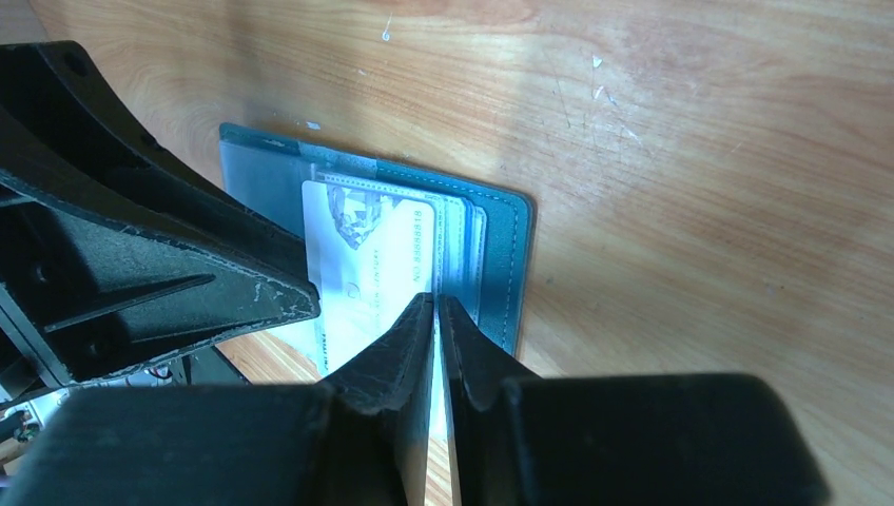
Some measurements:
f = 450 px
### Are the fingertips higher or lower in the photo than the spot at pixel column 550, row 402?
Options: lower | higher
higher

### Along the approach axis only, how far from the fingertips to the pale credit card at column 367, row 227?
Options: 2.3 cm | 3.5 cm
2.3 cm

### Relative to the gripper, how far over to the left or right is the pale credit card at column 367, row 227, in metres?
Left 0.020 m

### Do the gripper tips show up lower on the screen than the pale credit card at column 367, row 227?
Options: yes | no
yes

